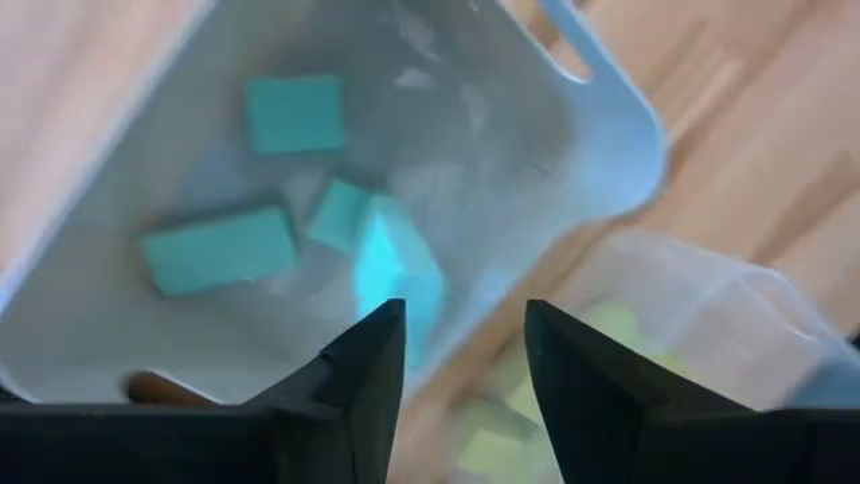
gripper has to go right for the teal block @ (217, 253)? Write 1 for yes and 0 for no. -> 0
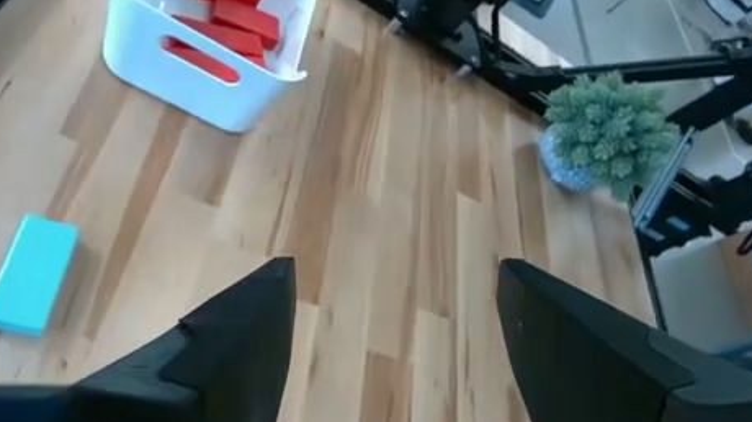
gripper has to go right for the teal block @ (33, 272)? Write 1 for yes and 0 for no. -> 0
